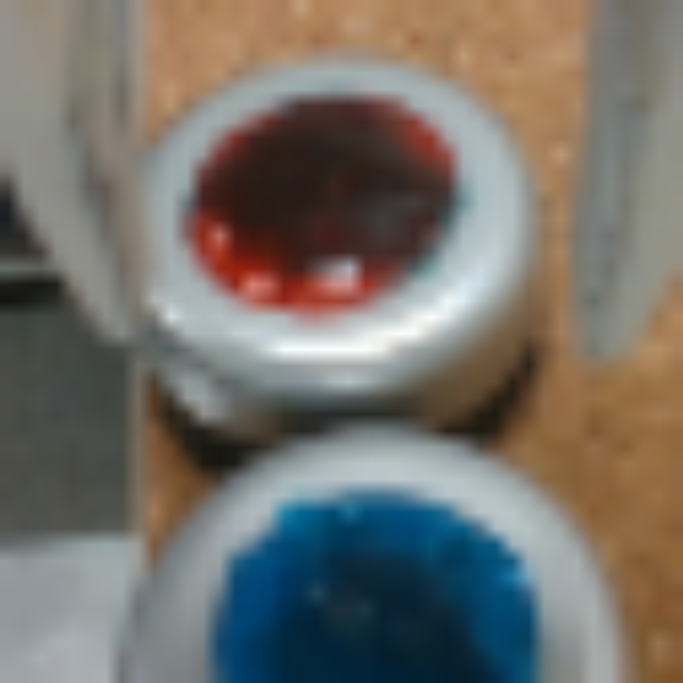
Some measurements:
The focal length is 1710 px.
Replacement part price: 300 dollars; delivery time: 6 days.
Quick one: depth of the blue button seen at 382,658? 220 mm
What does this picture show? A blurry close-up of two round, silver-rimmed objects, one with a dark red centre and one with a blue centre, over a brown speckled surface with grey gripper fingers at the sides.
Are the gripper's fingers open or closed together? Open
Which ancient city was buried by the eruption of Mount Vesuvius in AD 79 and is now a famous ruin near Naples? The city was Pompeii.
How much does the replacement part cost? 300 dollars
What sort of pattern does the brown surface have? Speckled, like cork
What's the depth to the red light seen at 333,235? 264 mm
